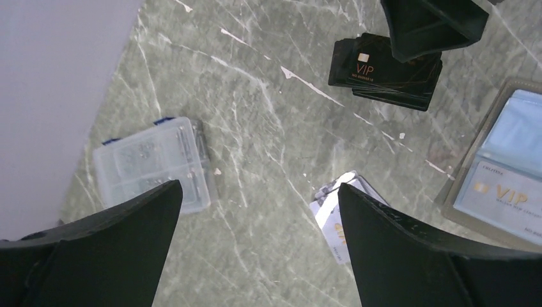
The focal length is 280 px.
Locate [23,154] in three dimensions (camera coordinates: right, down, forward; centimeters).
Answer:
(-40.4, -0.1, 44.6)

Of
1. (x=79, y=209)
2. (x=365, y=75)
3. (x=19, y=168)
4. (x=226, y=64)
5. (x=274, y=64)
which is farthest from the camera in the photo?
(x=79, y=209)

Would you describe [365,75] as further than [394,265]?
Yes

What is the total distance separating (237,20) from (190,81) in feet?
0.378

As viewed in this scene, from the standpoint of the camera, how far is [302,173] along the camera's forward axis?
0.372 m

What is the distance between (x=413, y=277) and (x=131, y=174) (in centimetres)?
45.7

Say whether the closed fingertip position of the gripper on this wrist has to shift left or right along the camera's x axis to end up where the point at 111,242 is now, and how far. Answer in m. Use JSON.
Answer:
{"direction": "left", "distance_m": 0.043}

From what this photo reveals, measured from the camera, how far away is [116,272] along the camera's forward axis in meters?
0.087

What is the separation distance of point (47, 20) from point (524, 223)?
607 mm

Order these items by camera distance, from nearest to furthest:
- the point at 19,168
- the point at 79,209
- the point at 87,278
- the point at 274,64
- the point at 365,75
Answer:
the point at 87,278 → the point at 365,75 → the point at 274,64 → the point at 19,168 → the point at 79,209

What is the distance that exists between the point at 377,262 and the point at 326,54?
30.2 cm

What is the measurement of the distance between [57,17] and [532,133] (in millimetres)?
575

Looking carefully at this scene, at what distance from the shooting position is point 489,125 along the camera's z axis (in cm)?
28.6

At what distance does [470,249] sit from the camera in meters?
0.066

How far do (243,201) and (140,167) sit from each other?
6.93 inches

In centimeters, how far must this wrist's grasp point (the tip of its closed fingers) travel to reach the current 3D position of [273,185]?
24.1

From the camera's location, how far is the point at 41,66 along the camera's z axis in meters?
0.389

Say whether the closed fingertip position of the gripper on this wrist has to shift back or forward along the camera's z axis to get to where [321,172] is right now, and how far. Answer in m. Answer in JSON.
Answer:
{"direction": "forward", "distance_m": 0.212}

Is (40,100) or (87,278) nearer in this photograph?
(87,278)

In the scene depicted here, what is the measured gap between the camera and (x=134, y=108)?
0.476m

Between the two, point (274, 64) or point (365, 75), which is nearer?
point (365, 75)

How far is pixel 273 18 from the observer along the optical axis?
1.210ft

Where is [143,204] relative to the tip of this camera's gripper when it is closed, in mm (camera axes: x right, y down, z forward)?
(-43, 1, -43)

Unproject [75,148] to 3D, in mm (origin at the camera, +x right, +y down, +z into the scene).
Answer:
(-369, -13, 517)

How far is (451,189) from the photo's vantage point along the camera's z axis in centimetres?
30.7

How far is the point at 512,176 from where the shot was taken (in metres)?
0.275

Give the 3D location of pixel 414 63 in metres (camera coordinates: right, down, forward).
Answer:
(0.159, -0.101, 0.302)
